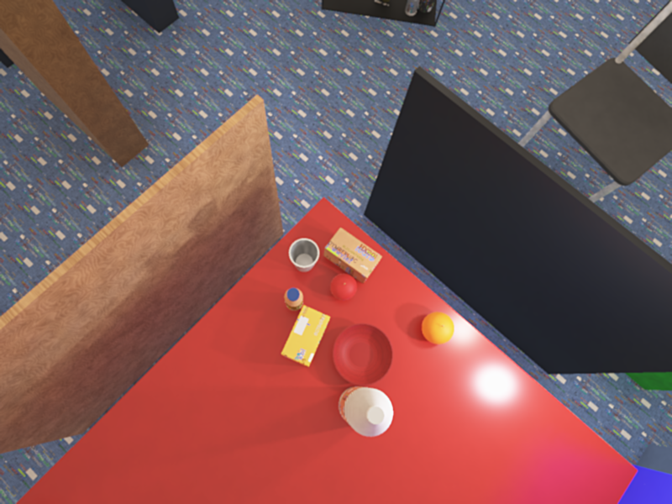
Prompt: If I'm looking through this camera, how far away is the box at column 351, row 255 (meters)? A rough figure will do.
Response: 1.11 metres

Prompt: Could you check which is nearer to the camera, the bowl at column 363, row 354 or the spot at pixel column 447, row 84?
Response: The bowl at column 363, row 354

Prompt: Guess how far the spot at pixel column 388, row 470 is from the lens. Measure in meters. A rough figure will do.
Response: 1.05 metres

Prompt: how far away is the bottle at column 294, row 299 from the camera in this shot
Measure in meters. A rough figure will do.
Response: 1.03 metres

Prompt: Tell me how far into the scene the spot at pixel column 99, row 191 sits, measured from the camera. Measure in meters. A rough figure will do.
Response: 2.03 metres

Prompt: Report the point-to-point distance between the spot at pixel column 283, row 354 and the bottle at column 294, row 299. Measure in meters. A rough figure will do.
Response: 0.13 metres

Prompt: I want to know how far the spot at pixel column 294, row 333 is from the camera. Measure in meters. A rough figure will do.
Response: 1.05 metres

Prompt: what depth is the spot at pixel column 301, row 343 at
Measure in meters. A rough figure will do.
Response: 1.05 metres

